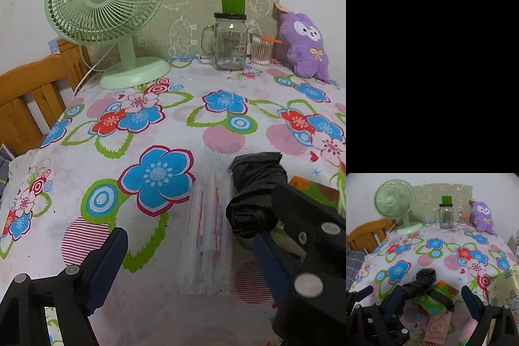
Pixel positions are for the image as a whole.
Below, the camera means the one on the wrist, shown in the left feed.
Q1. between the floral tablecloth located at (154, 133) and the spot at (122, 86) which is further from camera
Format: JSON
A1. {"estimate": "spot at (122, 86)"}

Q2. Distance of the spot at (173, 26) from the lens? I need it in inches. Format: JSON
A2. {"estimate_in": 16.9}

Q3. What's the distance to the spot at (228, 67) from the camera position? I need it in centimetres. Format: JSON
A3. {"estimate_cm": 39.0}

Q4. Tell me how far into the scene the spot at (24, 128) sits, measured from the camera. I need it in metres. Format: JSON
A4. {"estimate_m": 0.599}

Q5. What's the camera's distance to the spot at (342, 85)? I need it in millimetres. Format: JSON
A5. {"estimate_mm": 500}

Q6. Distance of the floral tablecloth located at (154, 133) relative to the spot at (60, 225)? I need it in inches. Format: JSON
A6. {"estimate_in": 6.6}

